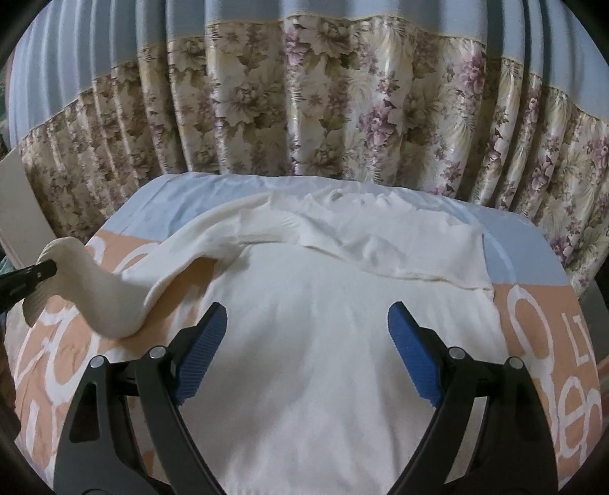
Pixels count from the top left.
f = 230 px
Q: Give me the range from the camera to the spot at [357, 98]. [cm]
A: About 54.4 centimetres.
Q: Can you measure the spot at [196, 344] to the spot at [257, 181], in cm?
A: About 44.5 centimetres.
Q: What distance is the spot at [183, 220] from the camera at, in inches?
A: About 15.3 inches.
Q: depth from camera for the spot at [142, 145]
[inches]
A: About 27.2 inches.
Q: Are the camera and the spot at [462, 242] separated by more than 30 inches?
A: No.
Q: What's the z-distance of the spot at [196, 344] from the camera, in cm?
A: About 7.7 centimetres.
